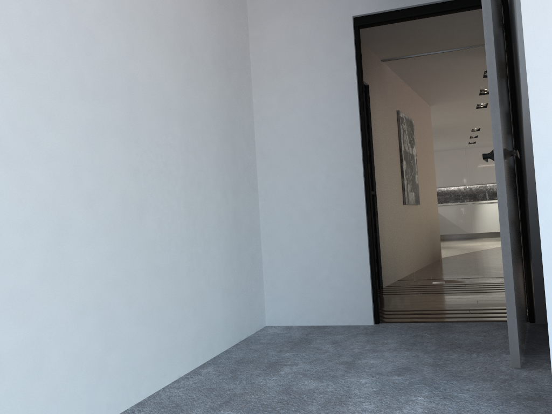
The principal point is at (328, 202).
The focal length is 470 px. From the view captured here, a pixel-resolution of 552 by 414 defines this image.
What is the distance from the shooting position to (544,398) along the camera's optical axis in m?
1.76

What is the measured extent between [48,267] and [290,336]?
168 cm

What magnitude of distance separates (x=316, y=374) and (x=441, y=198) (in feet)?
39.5

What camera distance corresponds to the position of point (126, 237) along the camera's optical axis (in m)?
1.99

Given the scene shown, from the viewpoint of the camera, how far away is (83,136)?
5.88 ft

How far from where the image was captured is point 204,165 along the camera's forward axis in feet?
8.73

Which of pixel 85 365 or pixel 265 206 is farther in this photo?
pixel 265 206

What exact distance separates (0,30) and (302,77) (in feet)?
6.71

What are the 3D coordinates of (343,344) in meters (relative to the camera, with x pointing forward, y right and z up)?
(2.70, 0.08, -0.81)

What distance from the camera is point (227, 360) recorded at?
8.27 feet

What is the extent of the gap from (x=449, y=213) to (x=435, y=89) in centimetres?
676

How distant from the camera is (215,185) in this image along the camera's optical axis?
277 cm

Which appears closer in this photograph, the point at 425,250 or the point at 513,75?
the point at 513,75

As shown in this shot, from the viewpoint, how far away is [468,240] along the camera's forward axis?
12.1 m

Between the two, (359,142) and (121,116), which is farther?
(359,142)

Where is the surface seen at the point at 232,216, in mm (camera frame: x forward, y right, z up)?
(2959, -596, -88)

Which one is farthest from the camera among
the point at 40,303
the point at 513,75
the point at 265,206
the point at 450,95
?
the point at 450,95

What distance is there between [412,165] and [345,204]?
321 cm

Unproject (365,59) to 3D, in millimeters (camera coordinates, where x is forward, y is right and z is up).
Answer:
(4880, 389, 1474)

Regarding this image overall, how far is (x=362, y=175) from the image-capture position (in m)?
3.19

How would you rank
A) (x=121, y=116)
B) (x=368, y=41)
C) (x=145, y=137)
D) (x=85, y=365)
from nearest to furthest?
(x=85, y=365), (x=121, y=116), (x=145, y=137), (x=368, y=41)

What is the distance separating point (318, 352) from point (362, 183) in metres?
1.17

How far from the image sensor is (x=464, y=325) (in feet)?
9.77
